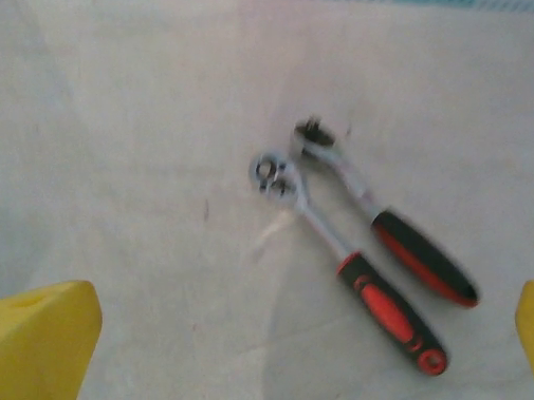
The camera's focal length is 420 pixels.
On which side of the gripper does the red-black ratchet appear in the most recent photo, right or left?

right

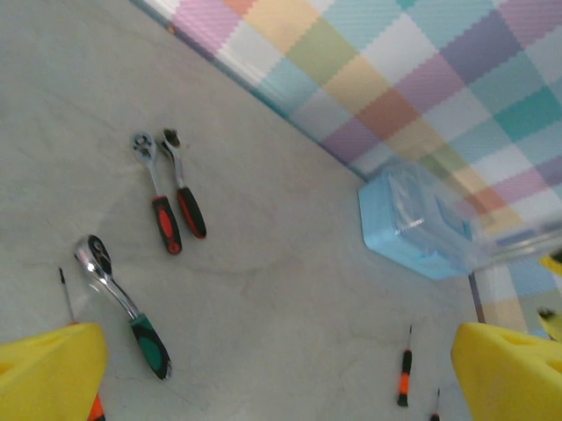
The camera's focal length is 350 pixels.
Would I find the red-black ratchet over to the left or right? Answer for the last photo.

left

